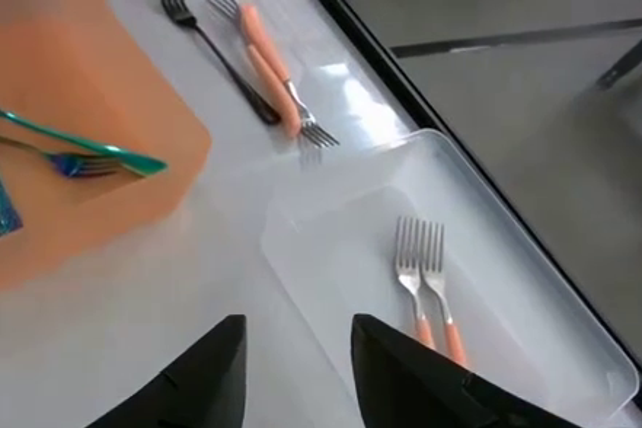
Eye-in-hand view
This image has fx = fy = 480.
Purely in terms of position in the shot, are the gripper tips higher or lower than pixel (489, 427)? Higher
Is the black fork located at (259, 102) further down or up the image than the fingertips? Up
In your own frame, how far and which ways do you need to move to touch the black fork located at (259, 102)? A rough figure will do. Left 1 in, up 1 in, forward 15 in
